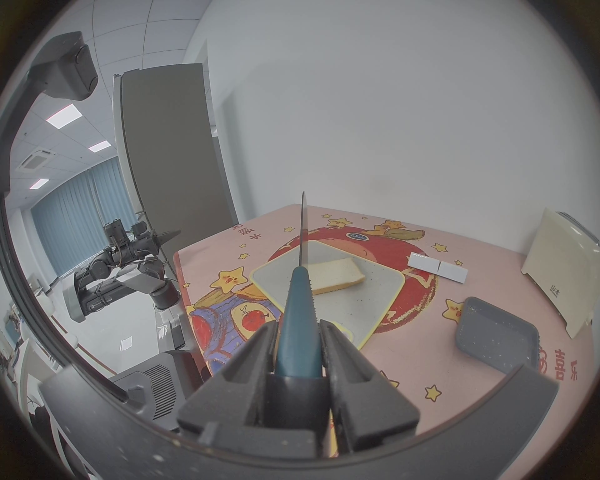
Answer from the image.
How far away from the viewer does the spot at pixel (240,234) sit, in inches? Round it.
22 inches
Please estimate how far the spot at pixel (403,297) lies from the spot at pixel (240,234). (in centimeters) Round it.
52 centimeters
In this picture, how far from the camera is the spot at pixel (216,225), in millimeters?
942 millimeters
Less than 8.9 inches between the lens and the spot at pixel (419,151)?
no
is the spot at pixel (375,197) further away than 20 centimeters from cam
yes
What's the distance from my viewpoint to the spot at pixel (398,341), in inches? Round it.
7 inches
